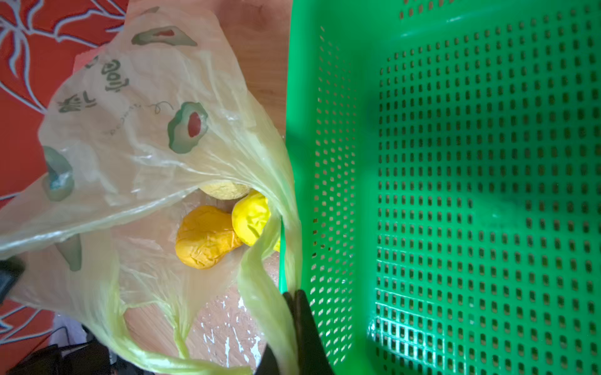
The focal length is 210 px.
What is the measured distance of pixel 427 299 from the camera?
0.575ft

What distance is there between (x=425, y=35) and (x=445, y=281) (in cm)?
20.0

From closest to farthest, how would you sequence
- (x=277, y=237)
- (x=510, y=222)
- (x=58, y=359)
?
(x=277, y=237)
(x=510, y=222)
(x=58, y=359)

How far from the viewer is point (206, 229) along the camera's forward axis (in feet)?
0.791

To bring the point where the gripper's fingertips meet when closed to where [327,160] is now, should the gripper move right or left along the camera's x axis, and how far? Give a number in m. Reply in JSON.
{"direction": "right", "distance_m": 0.026}

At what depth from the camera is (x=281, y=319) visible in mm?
72

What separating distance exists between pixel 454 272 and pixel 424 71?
0.163 m

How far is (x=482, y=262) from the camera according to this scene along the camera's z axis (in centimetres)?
16.1

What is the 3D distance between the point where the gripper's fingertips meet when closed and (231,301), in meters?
0.224

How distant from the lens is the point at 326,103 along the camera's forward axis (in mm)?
165

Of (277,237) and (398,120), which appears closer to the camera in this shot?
(277,237)

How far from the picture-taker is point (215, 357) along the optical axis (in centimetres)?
28.5

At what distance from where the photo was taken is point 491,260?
15.8 centimetres

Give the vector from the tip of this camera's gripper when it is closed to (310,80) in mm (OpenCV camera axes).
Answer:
(10, -117, 51)

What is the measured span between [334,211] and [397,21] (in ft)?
0.555

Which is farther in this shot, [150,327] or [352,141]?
[150,327]

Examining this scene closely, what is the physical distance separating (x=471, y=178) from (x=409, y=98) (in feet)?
0.270

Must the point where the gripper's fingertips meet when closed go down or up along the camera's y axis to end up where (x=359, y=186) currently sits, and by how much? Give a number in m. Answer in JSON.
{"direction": "up", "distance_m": 0.048}

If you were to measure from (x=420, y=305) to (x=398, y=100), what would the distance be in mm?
171

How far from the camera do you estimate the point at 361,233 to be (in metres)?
0.200

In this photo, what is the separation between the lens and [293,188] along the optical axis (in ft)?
0.369

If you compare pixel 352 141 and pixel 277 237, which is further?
pixel 352 141

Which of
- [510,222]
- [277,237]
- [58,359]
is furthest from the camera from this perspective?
[58,359]

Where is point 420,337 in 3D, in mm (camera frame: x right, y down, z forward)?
(107, 122, 177)

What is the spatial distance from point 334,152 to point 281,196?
0.273 ft

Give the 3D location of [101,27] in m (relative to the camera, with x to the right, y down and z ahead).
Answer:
(-0.474, -0.355, 0.515)

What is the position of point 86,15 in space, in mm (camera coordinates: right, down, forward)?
(-484, -364, 489)
